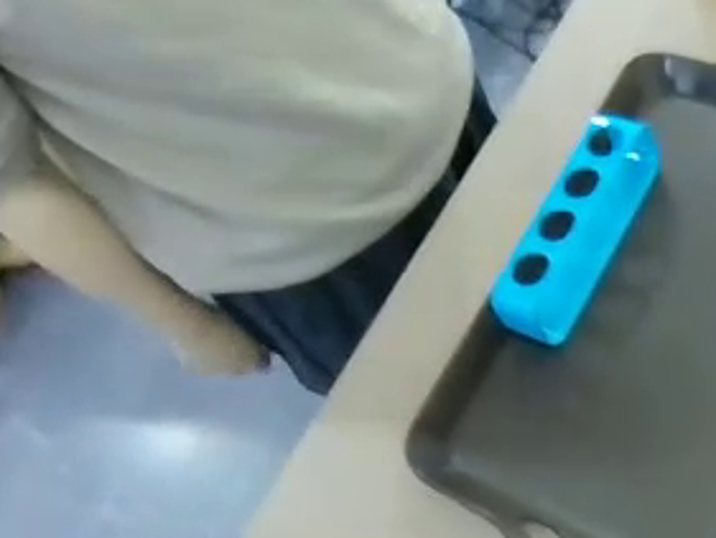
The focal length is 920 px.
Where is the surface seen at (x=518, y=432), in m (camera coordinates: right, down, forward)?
(0.112, 0.112, 0.630)

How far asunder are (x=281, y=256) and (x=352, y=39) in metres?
0.20

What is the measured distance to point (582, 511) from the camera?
58.2 centimetres

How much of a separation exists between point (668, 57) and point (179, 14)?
1.255 feet

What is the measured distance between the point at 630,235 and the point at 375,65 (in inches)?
9.38

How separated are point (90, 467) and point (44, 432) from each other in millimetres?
204

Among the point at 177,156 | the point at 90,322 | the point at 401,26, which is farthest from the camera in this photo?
the point at 90,322

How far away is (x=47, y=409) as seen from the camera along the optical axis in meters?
2.18

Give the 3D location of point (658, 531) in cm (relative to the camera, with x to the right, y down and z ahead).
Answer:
(19.3, 16.4, 55.2)

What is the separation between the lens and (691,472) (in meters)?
0.56

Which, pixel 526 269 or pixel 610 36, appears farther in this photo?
pixel 610 36

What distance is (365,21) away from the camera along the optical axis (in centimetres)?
70.8

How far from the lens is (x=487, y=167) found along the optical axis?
762 millimetres

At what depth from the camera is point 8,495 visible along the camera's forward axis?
2.09m

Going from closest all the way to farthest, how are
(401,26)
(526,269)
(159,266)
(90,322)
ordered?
(526,269), (401,26), (159,266), (90,322)

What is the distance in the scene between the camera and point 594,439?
1.980 ft

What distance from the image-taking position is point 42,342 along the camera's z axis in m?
2.31

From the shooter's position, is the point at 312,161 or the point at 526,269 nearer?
the point at 526,269

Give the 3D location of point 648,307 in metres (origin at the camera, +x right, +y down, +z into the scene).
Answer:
(0.206, 0.025, 0.635)

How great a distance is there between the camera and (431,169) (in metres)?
0.80

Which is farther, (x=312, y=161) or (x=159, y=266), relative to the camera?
(x=159, y=266)

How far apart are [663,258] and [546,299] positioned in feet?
0.34

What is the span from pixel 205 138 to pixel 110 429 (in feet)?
4.98
